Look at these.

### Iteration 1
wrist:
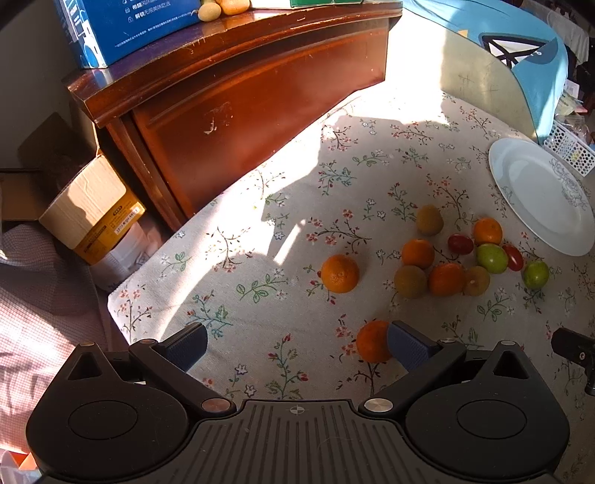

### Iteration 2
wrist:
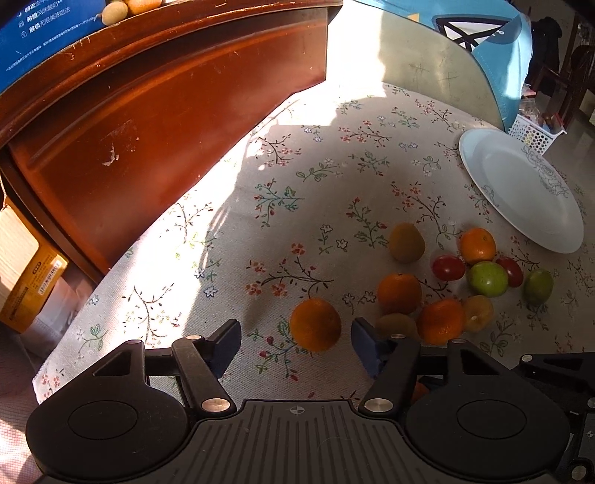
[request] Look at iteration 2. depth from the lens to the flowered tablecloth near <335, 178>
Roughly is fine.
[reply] Roughly 25 centimeters from the viewpoint.
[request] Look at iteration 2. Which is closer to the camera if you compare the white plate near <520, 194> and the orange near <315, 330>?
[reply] Closer: the orange
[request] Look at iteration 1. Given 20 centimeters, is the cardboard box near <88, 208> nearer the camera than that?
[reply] no
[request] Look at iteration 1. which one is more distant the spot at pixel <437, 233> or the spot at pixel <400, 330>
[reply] It would be the spot at pixel <437, 233>.
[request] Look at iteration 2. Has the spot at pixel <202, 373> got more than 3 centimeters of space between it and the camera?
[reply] yes
